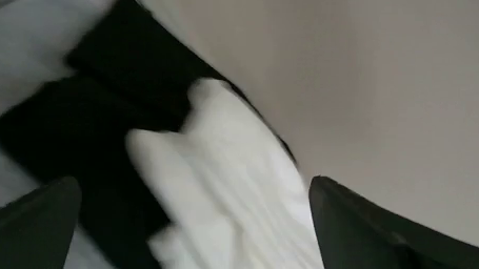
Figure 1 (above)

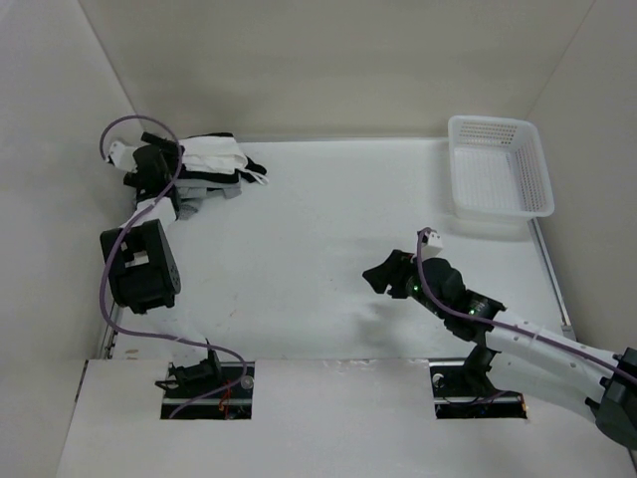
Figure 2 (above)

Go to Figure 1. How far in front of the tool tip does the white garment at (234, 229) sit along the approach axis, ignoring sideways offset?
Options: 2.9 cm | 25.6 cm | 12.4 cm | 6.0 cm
2.9 cm
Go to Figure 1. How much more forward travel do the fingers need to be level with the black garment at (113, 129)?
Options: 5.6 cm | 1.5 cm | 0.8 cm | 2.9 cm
5.6 cm
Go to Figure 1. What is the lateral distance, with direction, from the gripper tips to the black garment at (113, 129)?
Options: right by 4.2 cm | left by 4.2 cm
left by 4.2 cm
